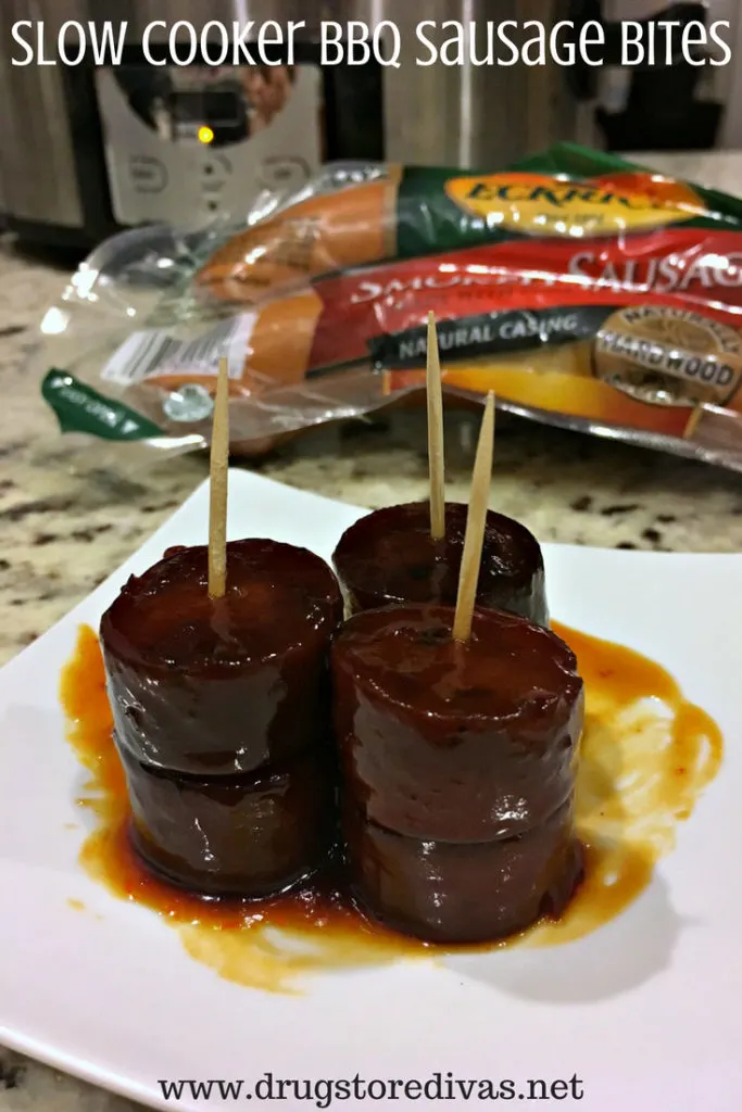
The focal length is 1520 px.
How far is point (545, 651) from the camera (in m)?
0.217
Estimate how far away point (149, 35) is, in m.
0.355
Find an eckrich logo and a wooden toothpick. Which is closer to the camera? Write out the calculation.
Eckrich logo: at (575, 202), depth ≈ 33.1 cm
Wooden toothpick: at (475, 525), depth ≈ 21.1 cm
Compare the depths: 21.1 < 33.1
Closer to the camera: wooden toothpick
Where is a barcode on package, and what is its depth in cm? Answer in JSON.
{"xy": [180, 353], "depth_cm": 33.7}
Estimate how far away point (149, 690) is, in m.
0.216
